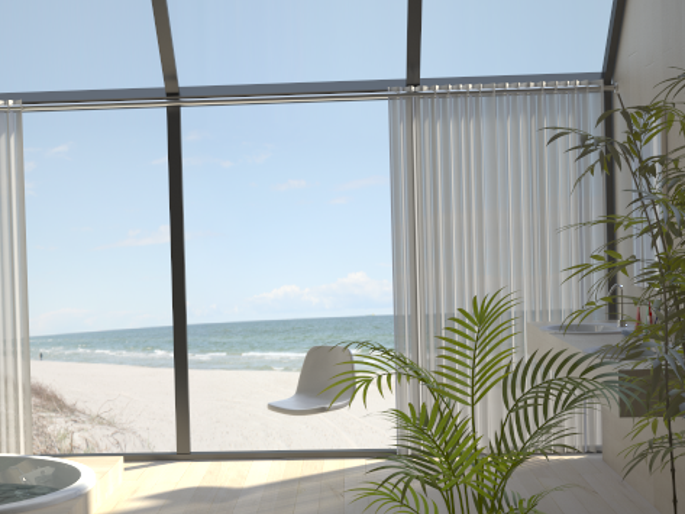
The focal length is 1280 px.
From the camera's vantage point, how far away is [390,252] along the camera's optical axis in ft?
57.7

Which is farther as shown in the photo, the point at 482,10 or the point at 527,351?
the point at 482,10

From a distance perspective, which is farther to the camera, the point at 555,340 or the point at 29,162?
the point at 29,162

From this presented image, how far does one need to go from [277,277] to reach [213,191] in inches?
57.7

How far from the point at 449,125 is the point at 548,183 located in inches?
25.3

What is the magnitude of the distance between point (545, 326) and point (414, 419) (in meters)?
3.32

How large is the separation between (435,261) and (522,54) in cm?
1051

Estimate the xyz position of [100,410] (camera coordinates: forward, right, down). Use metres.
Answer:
(17.30, -3.30, 2.09)

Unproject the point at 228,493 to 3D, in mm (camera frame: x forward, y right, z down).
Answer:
(6439, -579, 1191)

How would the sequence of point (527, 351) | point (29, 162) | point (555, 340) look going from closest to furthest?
point (555, 340) → point (527, 351) → point (29, 162)

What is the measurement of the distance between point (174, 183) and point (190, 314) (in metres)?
10.3

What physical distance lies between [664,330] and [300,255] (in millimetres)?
14108

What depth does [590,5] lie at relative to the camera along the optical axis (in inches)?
671

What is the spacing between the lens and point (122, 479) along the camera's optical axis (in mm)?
6792

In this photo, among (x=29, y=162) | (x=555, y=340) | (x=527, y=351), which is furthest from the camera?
(x=29, y=162)

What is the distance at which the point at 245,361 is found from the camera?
1764 centimetres

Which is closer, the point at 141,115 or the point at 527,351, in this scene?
the point at 527,351

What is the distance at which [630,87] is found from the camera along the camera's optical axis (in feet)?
22.5

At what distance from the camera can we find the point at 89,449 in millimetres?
17261

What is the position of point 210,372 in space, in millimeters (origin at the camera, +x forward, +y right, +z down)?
(17600, -1822, 1598)

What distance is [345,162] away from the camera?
57.7 ft

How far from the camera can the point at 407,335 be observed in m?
7.27

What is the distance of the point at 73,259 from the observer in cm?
1716
